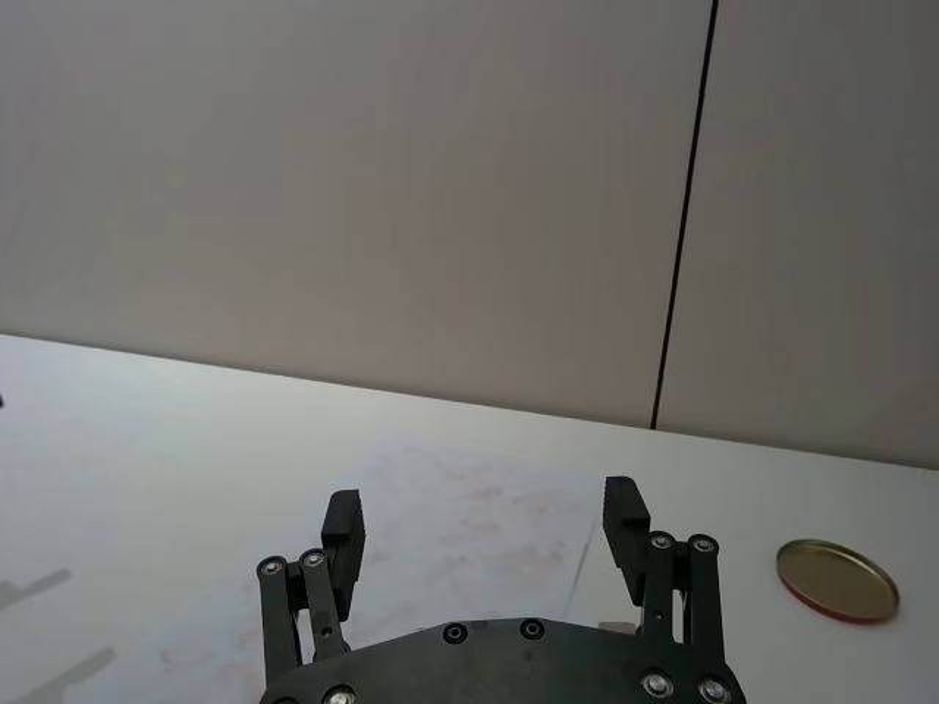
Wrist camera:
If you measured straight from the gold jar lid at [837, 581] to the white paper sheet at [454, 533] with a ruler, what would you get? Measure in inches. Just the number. 9.7
